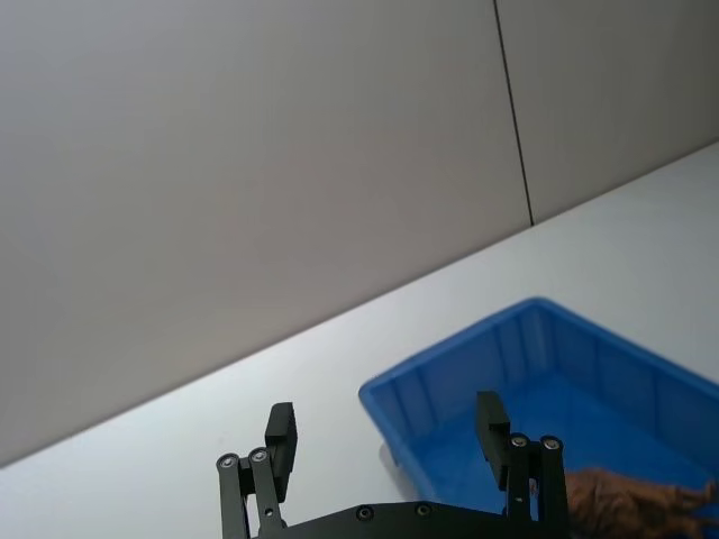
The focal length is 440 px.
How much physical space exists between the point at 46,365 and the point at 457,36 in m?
0.599

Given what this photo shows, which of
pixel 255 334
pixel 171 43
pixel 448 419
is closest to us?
pixel 448 419

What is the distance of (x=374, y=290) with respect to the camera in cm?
59.2

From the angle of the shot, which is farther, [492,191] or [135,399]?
[492,191]

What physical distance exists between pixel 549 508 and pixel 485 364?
0.228 metres

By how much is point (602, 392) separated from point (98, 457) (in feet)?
1.552

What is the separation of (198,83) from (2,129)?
180 millimetres

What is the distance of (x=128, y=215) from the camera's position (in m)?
0.457

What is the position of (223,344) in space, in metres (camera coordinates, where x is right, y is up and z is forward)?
(-0.166, -0.098, 0.532)

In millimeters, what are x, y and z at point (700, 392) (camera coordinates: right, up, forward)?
(192, -73, 248)

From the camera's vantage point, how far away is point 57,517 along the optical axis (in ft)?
1.266

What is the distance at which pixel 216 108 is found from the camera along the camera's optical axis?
1.538 ft

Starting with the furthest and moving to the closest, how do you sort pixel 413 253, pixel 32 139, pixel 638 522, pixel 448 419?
pixel 413 253 > pixel 32 139 > pixel 448 419 > pixel 638 522

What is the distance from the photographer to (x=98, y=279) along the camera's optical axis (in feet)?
1.514

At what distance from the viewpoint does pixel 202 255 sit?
0.495m

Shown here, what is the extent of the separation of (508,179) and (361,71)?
0.834 feet

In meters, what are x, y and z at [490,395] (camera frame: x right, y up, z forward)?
(0.050, -0.052, 0.172)

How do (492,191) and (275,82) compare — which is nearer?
(275,82)

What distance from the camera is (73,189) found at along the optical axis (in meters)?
0.434

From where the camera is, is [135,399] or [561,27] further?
[561,27]

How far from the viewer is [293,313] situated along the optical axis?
55.7 cm

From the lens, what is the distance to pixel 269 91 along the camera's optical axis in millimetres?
483

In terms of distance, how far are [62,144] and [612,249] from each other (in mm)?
609
